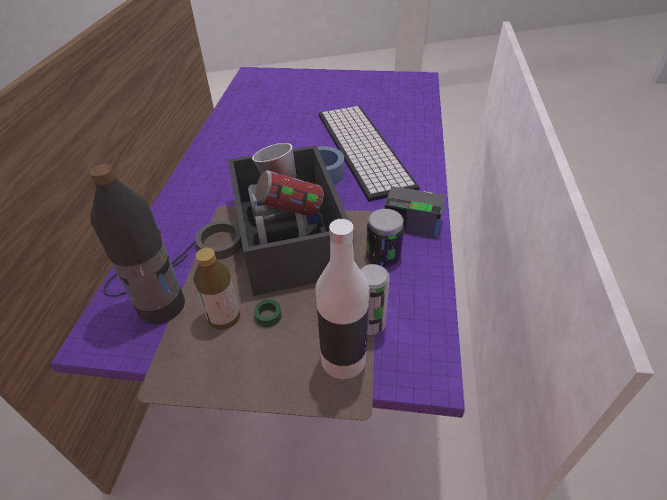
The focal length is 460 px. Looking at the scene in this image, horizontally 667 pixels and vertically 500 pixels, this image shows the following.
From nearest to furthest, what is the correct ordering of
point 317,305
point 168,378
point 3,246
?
point 317,305
point 168,378
point 3,246

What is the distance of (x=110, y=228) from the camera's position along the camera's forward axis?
0.69 meters

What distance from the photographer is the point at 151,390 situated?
756 millimetres

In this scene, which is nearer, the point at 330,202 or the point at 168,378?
the point at 168,378

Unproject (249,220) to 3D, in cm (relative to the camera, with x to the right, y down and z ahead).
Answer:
(-19.0, -6.6, 104.7)

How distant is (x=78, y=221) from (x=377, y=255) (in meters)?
0.69

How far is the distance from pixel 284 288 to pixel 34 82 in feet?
2.07

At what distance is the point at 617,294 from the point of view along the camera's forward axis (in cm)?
67.1

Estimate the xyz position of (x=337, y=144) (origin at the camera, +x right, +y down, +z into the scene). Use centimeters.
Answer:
(1.1, -28.5, 125.2)

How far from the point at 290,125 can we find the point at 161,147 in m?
0.41

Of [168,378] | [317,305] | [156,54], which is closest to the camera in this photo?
[317,305]

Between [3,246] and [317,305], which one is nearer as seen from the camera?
[317,305]

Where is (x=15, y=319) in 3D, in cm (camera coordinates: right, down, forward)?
(-61.7, 13.5, 89.5)

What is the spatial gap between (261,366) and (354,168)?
0.59 meters

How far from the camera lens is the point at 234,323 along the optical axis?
33.18 inches

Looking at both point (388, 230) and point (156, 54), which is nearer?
point (388, 230)

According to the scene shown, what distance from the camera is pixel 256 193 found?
90.6cm

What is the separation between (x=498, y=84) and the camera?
146.0cm

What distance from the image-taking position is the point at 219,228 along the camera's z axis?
101.9 cm

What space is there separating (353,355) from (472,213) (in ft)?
3.86

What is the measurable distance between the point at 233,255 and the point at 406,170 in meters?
0.48

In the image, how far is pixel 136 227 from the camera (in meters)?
0.70

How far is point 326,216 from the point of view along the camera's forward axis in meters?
1.04
